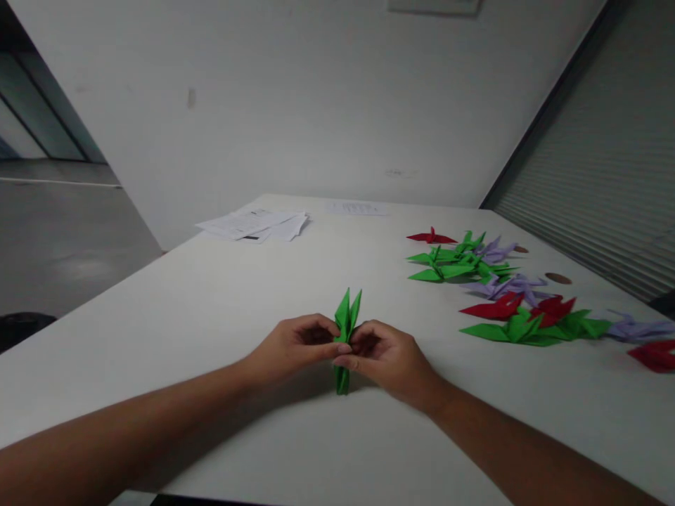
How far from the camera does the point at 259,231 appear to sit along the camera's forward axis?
71.1 cm

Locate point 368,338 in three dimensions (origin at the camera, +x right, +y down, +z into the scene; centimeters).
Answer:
(4.1, 14.9, 29.5)

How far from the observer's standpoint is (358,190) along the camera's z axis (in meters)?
1.077

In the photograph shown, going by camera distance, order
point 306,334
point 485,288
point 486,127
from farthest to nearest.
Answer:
point 486,127, point 485,288, point 306,334

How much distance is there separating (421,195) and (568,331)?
0.926 m

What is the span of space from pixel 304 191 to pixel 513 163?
94.9 centimetres

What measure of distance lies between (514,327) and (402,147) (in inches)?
39.73

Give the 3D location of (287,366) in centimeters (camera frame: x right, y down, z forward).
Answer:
(-5.7, 17.1, 25.5)

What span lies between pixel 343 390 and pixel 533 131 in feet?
4.379

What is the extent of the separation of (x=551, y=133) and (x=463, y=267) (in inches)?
34.87

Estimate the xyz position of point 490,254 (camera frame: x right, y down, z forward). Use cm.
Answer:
(43.6, 0.4, 63.3)

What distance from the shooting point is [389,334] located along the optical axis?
26.6 cm

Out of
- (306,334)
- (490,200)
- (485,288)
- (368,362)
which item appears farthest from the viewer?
(490,200)

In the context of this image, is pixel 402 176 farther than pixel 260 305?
Yes

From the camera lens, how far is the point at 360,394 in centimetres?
30.4

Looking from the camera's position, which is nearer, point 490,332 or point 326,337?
point 326,337

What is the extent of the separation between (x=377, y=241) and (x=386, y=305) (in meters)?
0.316

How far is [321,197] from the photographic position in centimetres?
105.7

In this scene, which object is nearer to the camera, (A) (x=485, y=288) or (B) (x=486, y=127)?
(A) (x=485, y=288)

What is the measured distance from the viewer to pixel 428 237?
710 mm

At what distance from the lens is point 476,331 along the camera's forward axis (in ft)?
1.319

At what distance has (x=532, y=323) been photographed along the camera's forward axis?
36.3cm

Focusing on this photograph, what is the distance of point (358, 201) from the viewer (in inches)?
41.67
